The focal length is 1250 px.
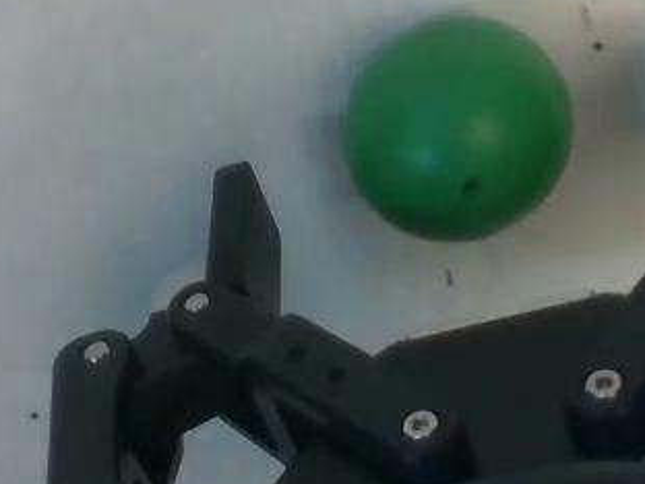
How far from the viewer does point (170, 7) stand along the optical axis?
253 mm

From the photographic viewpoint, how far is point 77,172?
277mm

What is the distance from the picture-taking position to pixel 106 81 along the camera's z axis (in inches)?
10.38

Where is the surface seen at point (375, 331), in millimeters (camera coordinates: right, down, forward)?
(13, 22, 303)

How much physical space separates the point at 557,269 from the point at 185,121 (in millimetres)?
92

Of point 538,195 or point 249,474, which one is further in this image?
point 249,474

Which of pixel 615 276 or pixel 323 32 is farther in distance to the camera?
pixel 615 276

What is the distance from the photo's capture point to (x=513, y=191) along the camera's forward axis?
0.754ft

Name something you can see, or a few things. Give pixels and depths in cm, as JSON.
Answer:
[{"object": "ball", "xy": [459, 125], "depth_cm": 22.2}]

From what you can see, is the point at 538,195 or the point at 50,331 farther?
the point at 50,331

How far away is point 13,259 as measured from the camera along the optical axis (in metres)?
0.292

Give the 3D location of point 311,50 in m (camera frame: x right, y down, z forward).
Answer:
(-0.002, -0.039, 0.259)

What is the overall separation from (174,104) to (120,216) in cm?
3.2

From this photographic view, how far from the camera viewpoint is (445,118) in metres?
0.223

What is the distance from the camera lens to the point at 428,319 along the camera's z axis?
0.300 metres

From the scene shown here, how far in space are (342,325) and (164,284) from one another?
0.044 meters

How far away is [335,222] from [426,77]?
6.6cm

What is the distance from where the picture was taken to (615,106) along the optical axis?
265 millimetres
